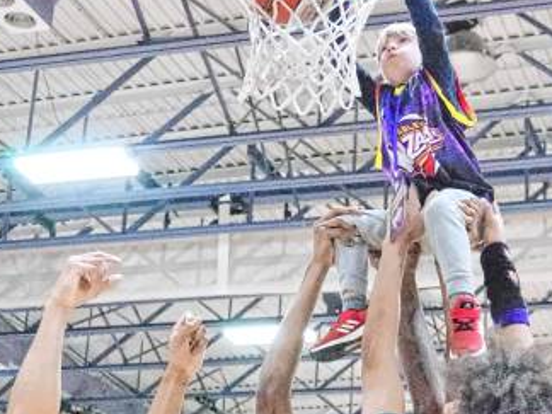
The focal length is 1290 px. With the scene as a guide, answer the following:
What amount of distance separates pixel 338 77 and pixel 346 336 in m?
1.28

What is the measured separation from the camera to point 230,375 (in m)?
22.6

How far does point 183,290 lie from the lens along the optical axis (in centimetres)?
1536

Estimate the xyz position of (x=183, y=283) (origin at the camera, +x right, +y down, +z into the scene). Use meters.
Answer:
(-1.10, 0.92, 15.41)

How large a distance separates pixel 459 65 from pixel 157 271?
18.2 feet

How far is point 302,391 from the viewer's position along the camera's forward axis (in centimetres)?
2065

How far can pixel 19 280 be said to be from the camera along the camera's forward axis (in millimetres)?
16037

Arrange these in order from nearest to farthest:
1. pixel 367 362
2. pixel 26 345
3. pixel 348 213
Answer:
1. pixel 367 362
2. pixel 348 213
3. pixel 26 345

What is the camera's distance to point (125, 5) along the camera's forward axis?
12351 mm

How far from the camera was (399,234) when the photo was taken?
12.1 feet

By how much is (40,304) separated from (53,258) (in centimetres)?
65

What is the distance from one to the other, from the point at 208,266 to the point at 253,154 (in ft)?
5.42

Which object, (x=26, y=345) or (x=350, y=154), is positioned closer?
(x=350, y=154)

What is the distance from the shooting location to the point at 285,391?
3383mm

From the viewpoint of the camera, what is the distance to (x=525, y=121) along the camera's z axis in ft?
44.1

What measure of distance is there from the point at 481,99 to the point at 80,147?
4404 millimetres

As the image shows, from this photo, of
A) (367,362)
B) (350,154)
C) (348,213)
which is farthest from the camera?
(350,154)

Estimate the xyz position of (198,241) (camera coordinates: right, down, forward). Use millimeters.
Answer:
(-932, 413, 15604)

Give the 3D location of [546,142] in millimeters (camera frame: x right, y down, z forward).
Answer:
(3016, -727, 14254)

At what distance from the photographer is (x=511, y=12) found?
10.6 metres

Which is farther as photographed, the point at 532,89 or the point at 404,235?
the point at 532,89

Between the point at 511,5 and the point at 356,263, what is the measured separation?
6.34 m

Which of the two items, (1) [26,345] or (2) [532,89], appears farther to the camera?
(1) [26,345]
